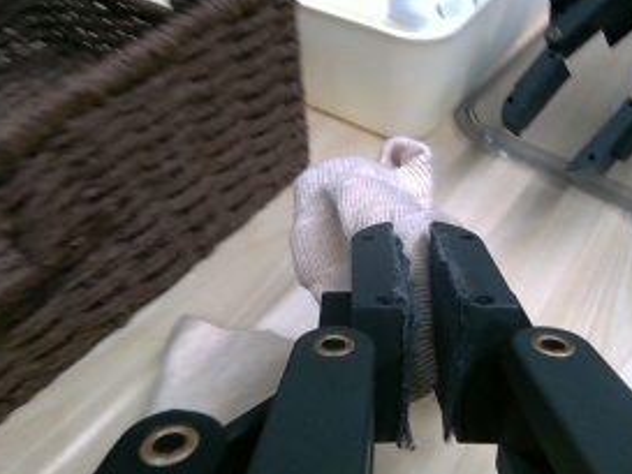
[request] Depth to the point at <623, 176>, please. I need it in centimeters.
[reply] 28.3 cm
[request] Depth to the point at <445, 160>, please. I need it in centimeters.
[reply] 30.4 cm
[request] Depth to the point at <283, 280>, please. I need it in centimeters.
[reply] 25.6 cm
[request] Depth to the point at <415, 255>, please. I need it in centimeters.
[reply] 10.9 cm
[request] Depth to the point at <621, 250>, please. I need it in centimeters.
[reply] 25.1 cm
[request] Depth to the point at <540, 364>, please. I need it in centimeters.
[reply] 6.2 cm
[request] is the camera less than 30 cm away from the point at <15, 391>
(yes/no)
[reply] yes
